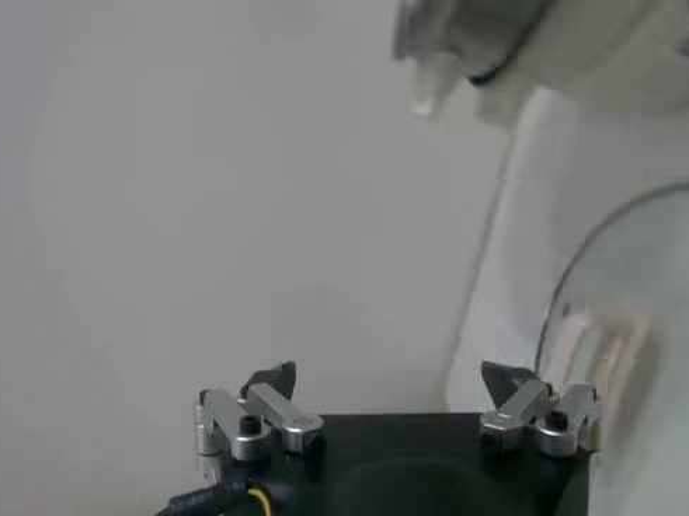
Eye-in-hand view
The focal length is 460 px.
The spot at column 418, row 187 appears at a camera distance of 67.5 cm.
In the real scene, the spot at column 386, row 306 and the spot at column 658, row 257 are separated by 42.3 cm, point to point.
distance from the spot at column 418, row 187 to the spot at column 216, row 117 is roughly 30.2 cm
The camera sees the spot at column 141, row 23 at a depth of 62.1 cm.
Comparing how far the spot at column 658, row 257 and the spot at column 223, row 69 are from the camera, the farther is the spot at column 223, row 69.
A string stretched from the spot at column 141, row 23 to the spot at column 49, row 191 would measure 26.5 cm.
